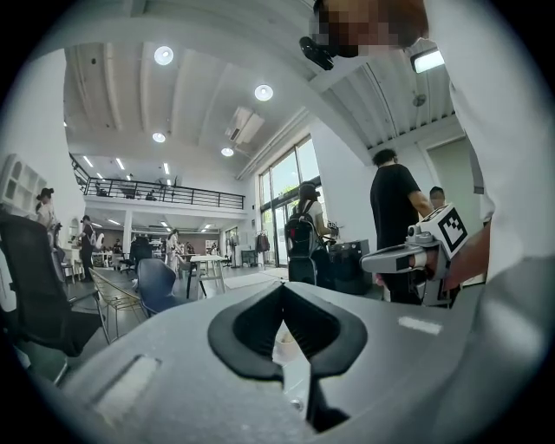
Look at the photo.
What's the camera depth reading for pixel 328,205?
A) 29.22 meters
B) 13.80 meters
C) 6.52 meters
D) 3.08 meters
D) 3.08 meters
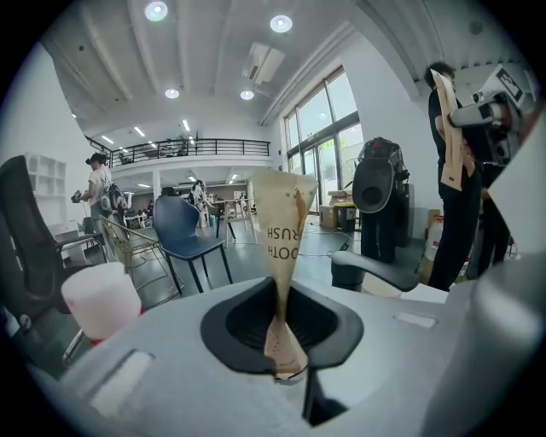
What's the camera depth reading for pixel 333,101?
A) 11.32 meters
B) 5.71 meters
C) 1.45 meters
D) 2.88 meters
D) 2.88 meters
